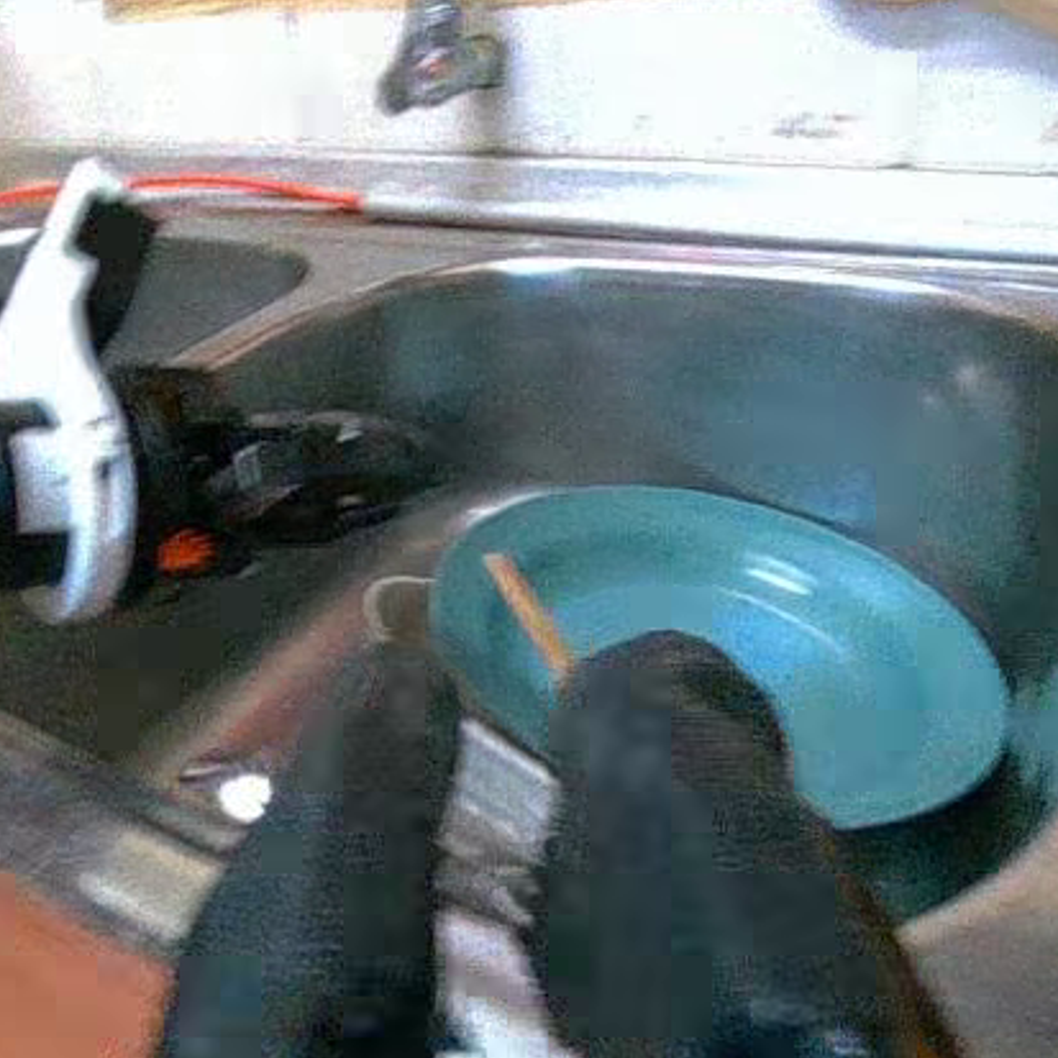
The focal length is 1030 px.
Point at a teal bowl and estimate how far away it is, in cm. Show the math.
Location: (882, 682)
Edges: (436, 577), (1006, 716)
Apparent size = sqrt((1006 - 436)^2 + (716 - 577)^2) = 587 px
Actual size: about 23.2 cm
Distance = focal length * actual size / apparent size = 1030 * 23.2 / 587 = 40.7 cm
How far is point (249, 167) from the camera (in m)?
0.69
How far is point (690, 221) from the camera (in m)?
0.52
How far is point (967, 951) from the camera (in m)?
0.18
